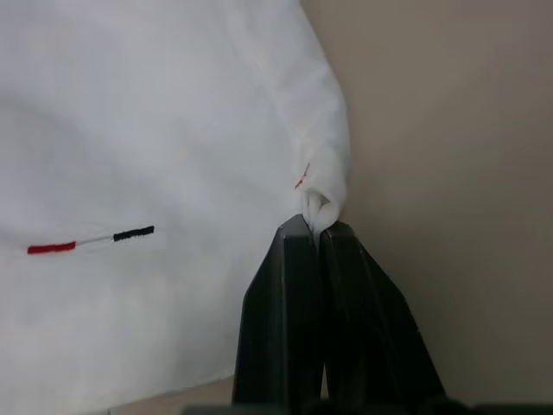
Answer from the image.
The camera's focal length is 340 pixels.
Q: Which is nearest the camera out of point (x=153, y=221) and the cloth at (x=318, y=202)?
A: the cloth at (x=318, y=202)
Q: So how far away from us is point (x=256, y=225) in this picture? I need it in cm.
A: 10.4 centimeters
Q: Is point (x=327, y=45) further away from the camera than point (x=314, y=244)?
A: yes
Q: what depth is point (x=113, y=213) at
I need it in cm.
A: 11.0 centimeters
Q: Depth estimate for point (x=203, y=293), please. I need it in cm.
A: 10.0 centimeters
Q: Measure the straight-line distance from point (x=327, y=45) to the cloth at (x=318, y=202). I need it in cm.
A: 5.6 centimeters
